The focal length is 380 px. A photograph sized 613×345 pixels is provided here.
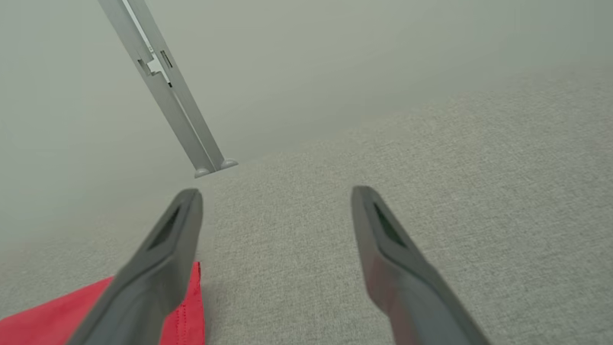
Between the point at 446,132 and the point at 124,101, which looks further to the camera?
the point at 124,101

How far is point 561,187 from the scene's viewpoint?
0.933 ft

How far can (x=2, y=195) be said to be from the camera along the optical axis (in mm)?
856

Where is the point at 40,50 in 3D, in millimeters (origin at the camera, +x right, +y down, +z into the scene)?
(-533, -245, 693)

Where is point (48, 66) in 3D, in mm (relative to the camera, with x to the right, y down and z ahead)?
(-526, -218, 710)

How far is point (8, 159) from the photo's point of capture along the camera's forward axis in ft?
2.656

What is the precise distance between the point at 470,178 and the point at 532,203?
0.050 m

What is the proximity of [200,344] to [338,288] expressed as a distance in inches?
3.94

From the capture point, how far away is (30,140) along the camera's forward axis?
2.588 ft

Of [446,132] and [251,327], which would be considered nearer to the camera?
[251,327]

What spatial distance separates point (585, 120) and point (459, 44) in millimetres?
435

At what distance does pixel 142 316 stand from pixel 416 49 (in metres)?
0.748

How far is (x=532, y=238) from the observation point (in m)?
0.255

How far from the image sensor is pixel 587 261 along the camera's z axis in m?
0.231

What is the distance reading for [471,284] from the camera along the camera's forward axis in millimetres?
241

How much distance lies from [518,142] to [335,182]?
15.9cm

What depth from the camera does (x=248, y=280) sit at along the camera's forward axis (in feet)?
0.971

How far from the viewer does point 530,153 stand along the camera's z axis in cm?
32.5

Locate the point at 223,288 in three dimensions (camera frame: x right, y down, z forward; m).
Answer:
(-0.066, 0.093, 0.295)

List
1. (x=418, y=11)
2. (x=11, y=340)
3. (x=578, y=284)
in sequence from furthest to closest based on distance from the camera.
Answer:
(x=418, y=11) → (x=11, y=340) → (x=578, y=284)

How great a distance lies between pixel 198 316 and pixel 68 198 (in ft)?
2.630

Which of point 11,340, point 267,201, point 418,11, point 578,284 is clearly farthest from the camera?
point 418,11

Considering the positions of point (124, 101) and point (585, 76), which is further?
point (124, 101)
